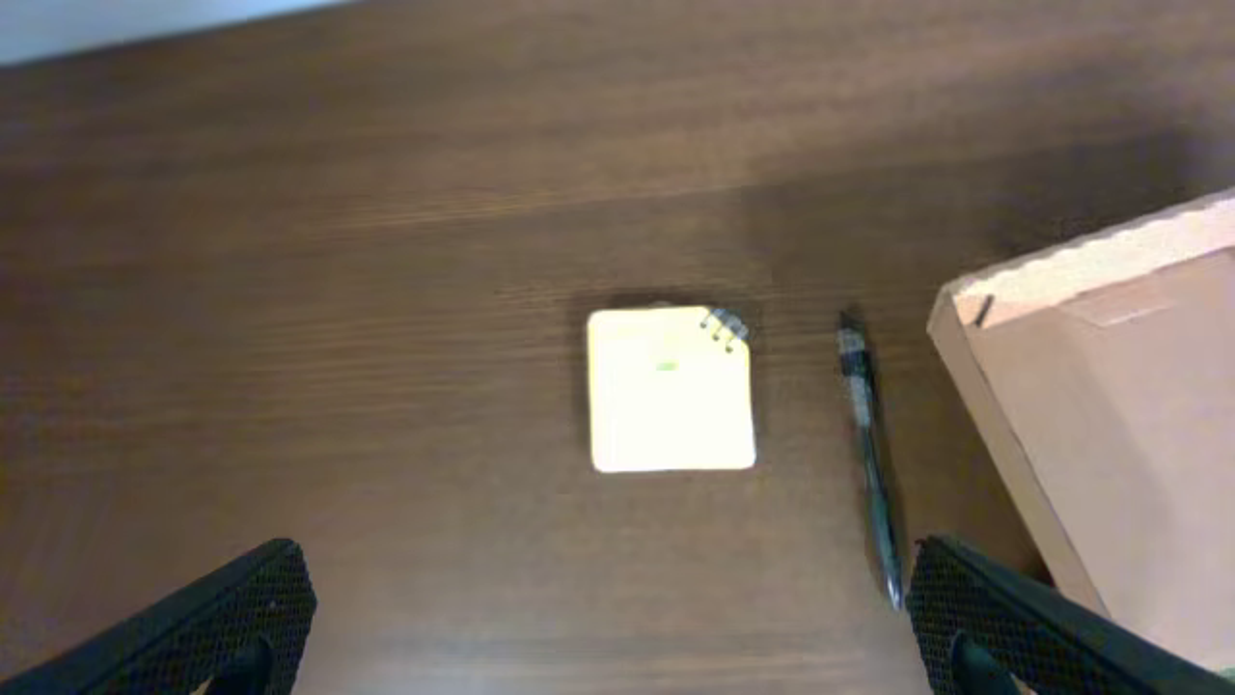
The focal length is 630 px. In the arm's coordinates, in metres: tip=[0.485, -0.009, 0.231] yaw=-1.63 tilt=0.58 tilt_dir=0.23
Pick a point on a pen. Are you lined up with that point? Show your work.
Pen: pixel (873, 464)
Spot straight below the gripper: (700, 460)
Gap right in the picture ≈ 0.085 m
Gap up in the picture ≈ -0.001 m
Picture right, in the arm's axes = (cos(yaw), sin(yaw)) = (cos(-1.63), sin(-1.63)) = (-0.059, -0.998)
Picture up, in the arm's axes = (-sin(yaw), cos(yaw)) = (0.998, -0.059)
Move = gap right × picture right + gap up × picture up = 0.085 × (-0.059, -0.998) + (-0.001) × (0.998, -0.059) = (-0.006, -0.085) m
Goal = tip + move = (0.485, -0.009) + (-0.006, -0.085) = (0.479, -0.094) m
Distance to move = √((-0.006)² + (-0.085)²) = 0.085 m
Lined up (within 0.02 m)? 0.085 ≥ 0.02, so no
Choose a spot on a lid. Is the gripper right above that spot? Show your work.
Lid: pixel (1118, 387)
Spot straight below the gripper: (700, 460)
Gap right in the picture ≈ 0.159 m
Gap up in the picture ≈ 0.034 m
Picture right, in the arm's axes = (cos(yaw), sin(yaw)) = (cos(-1.63), sin(-1.63)) = (-0.059, -0.998)
Picture up, in the arm's axes = (-sin(yaw), cos(yaw)) = (0.998, -0.059)
Move = gap right × picture right + gap up × picture up = 0.159 × (-0.059, -0.998) + 0.034 × (0.998, -0.059) = (0.025, -0.161) m
Goal = tip + move = (0.485, -0.009) + (0.025, -0.161) = (0.510, -0.170) m
Distance to move = √(0.025² + (-0.161)²) = 0.163 m
Lined up (within 0.02 m)? 0.163 ≥ 0.02, so no
